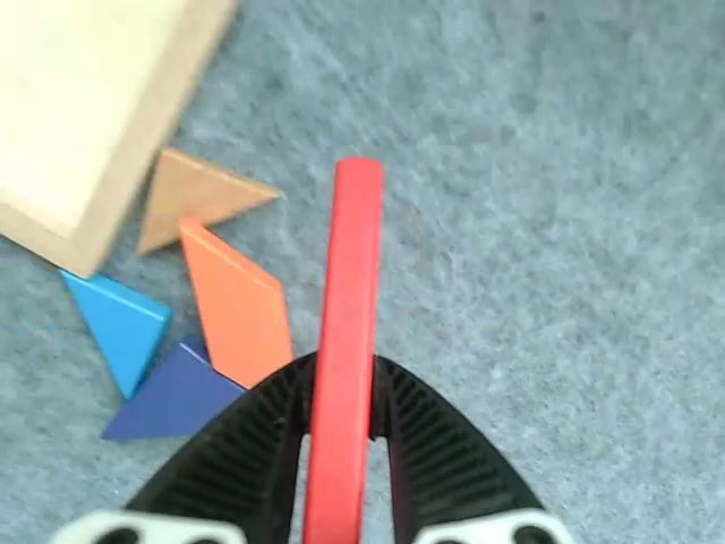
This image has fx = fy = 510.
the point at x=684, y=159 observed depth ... 16.7 cm
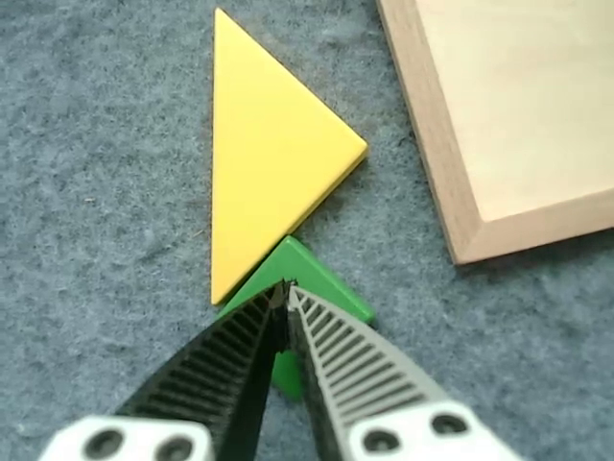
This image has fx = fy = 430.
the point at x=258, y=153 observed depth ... 13.8 cm
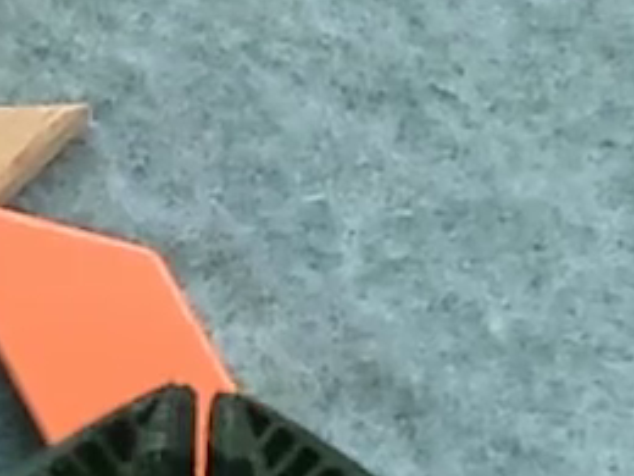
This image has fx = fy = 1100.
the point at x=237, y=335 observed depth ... 16.3 cm
